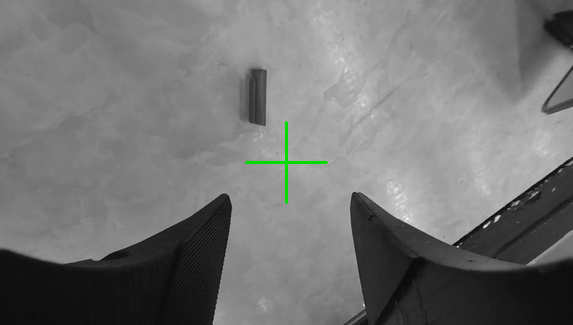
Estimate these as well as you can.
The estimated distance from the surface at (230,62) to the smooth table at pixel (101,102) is 89 millimeters.
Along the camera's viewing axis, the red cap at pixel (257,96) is 214 millimeters out.
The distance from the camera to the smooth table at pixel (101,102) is 190 millimeters.
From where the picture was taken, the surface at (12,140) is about 182 millimeters away.
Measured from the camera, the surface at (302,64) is 224 millimeters away.
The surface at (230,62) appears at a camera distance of 208 millimeters.
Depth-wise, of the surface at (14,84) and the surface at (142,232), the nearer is the surface at (14,84).
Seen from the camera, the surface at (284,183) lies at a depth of 253 millimeters.
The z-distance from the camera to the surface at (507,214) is 368 millimeters.
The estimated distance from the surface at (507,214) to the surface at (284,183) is 308 millimeters.
